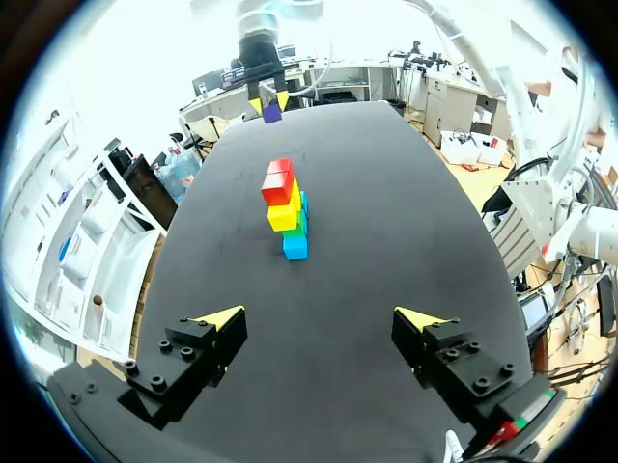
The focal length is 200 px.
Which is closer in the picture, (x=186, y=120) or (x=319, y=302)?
(x=319, y=302)

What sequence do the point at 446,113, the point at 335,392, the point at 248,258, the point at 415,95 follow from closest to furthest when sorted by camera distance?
1. the point at 335,392
2. the point at 248,258
3. the point at 446,113
4. the point at 415,95

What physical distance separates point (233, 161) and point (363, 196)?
1.296 ft

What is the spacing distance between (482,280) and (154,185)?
87.99 inches

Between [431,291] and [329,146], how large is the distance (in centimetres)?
42.0

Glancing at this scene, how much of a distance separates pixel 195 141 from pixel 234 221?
2112 mm

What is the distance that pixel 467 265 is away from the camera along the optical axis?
257 millimetres

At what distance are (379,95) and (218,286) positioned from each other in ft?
10.341

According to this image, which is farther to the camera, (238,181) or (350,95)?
(350,95)

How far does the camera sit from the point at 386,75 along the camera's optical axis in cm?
208.9

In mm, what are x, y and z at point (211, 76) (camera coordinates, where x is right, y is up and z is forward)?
(-1482, 2221, 1872)

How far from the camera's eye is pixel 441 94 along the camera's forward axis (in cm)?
129.7

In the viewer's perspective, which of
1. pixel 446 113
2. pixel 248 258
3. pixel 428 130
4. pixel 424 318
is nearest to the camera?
pixel 424 318

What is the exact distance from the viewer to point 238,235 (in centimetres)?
35.7

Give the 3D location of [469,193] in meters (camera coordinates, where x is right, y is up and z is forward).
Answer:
(1.262, 0.357, 1.327)

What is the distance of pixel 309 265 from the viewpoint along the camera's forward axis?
0.303 m

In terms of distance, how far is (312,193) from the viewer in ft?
1.297

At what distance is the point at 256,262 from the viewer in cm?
31.7

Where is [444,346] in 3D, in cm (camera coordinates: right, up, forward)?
(5.2, -4.6, 6.3)

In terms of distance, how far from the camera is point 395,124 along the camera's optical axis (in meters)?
0.540

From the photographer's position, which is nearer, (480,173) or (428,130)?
(480,173)

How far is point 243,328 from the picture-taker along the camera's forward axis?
0.339 ft

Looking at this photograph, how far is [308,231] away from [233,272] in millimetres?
144
